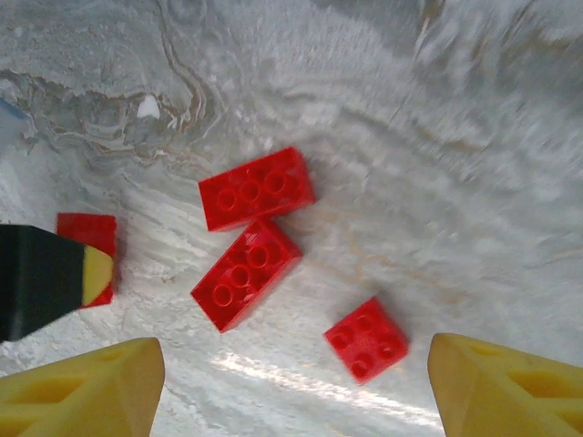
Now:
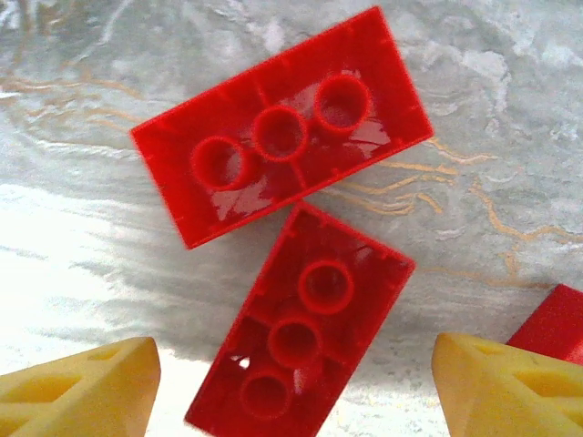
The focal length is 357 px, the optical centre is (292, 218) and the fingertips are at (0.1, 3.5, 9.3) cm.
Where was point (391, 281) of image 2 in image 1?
[283, 259]
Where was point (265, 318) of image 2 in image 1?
[231, 262]
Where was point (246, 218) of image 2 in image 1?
[233, 221]
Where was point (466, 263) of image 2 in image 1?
[335, 266]
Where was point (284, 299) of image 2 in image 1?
[240, 256]
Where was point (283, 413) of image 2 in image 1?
[227, 305]
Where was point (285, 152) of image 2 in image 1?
[252, 198]
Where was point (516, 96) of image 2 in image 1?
[370, 186]
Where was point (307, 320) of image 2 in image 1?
[247, 267]
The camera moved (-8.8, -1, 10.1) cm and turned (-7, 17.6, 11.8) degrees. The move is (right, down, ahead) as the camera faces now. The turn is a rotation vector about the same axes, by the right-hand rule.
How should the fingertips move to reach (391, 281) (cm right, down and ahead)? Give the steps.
In image 1: (283, 259)
Lens distortion: small
Without the rotation = (283, 259) rotated by (7, -17.6, -11.8) degrees = (175, 229)
Parallax in x = 175 - 391 = -216 px
Pixels from centre = 175 - 292 = -117 px
Depth = (focal length * move right - pixels from centre * move ahead) / parallax = (357 * (-8.8) - (-117) * 10.1) / (-216) = (-3141.6 - (-1181.7)) / (-216) = -1959.9 / (-216) = 9.1 cm
Right of the camera = (x - centre x) * depth / focal length = (391 - 292) * 9.1 / 357 = 2.5 cm
Down from the camera = (y - centre y) * depth / focal length = (281 - 218) * 9.1 / 357 = 1.6 cm
Offset = (right, down, depth) - fingertips = (2.5, 1.6, 9.1) - (0.1, 3.5, 9.3) = (2.4, -1.9, -0.2) cm
Between the fingers? no
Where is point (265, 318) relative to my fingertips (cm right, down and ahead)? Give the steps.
In image 1: (231, 262)
Lens distortion: small
Without the rotation = (231, 262) rotated by (7, -17.6, -11.8) degrees = (117, 245)
Parallax in x = 117 - 265 = -148 px
Pixels from centre = 117 - 292 = -175 px
Depth = (focal length * move right - pixels from centre * move ahead) / parallax = (357 * (-8.8) - (-175) * 10.1) / (-148) = (-3141.6 - (-1767.5)) / (-148) = -1374.1 / (-148) = 9.3 cm
Right of the camera = (x - centre x) * depth / focal length = (265 - 292) * 9.3 / 357 = -0.7 cm
Down from the camera = (y - centre y) * depth / focal length = (318 - 218) * 9.3 / 357 = 2.6 cm
Offset = (right, down, depth) - fingertips = (-0.7, 2.6, 9.3) - (0.1, 3.5, 9.3) = (-0.8, -0.9, 0.0) cm
Between the fingers? yes
